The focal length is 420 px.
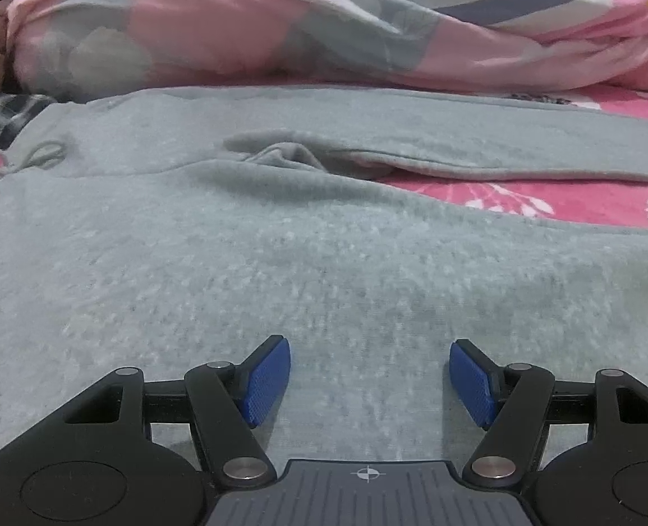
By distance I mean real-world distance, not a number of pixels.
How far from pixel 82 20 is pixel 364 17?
13.31 inches

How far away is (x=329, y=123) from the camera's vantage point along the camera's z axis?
1.189 ft

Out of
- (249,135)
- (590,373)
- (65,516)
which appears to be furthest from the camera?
(249,135)

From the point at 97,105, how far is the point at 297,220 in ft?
1.080

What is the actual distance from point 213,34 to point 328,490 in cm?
47.4

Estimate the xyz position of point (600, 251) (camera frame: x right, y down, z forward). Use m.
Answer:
(0.159, -0.006, 0.206)

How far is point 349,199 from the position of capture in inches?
9.45

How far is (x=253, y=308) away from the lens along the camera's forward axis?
0.612ft

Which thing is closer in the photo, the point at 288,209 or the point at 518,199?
the point at 288,209

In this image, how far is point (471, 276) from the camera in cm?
19.3

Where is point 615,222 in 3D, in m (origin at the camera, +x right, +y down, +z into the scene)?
(0.209, -0.028, 0.251)

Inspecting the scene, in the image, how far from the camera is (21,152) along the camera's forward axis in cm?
30.4

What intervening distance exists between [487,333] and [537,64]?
1.447ft

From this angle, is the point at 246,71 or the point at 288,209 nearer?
the point at 288,209

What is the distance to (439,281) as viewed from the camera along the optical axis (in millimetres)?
192

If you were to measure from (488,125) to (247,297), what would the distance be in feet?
0.980

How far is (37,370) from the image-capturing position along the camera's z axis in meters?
0.147

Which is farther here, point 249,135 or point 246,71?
point 246,71

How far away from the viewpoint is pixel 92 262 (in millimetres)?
199

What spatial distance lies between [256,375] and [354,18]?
0.416m

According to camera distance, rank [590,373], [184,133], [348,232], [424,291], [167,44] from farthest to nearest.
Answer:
1. [167,44]
2. [184,133]
3. [348,232]
4. [424,291]
5. [590,373]

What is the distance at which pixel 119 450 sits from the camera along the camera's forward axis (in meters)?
0.067

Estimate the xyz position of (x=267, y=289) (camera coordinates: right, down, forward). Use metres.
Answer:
(-0.026, 0.012, 0.195)
